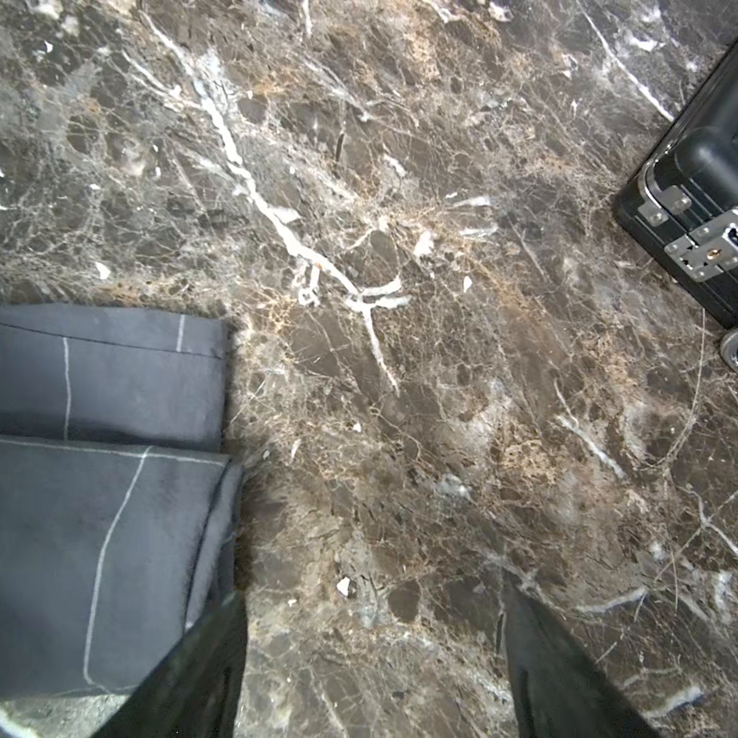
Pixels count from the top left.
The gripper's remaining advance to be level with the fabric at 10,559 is 4.8 centimeters.
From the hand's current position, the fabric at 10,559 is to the left.
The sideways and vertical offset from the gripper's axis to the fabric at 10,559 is 13.9 centimeters to the left and 4.0 centimeters down.
